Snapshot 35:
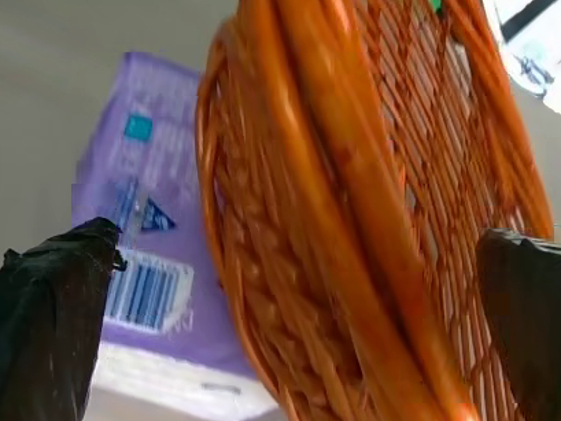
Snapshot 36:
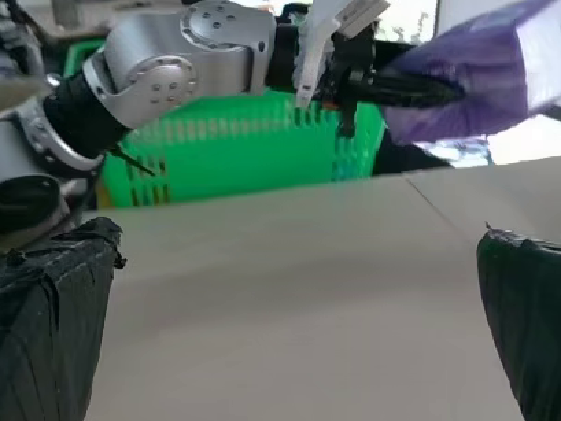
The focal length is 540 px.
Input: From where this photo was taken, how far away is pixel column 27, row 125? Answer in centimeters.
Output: 38.0 cm.
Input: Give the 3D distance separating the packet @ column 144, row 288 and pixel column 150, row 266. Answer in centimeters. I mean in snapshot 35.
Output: 0.7 cm.
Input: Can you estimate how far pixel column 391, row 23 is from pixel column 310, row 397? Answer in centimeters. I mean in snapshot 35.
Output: 13.4 cm.
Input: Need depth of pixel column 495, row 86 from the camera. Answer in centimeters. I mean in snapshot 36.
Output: 35.3 cm.
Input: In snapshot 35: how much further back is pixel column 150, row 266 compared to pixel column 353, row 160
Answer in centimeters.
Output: 6.9 cm.
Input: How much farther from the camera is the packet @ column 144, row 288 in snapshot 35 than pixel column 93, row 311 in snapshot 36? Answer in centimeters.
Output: 7.3 cm.
